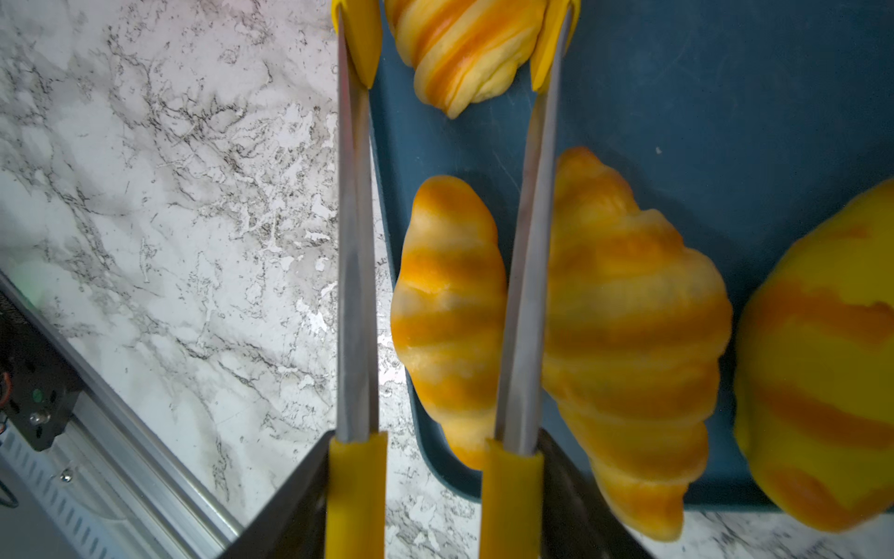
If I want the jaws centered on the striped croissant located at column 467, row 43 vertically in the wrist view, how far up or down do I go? up by 4.3 inches
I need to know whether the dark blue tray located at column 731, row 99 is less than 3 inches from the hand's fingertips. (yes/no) no
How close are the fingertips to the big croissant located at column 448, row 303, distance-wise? 2.2 inches
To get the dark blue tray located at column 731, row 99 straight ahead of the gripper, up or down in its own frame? up
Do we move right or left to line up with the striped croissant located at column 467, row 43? right
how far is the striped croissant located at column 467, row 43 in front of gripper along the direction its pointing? 3.6 inches
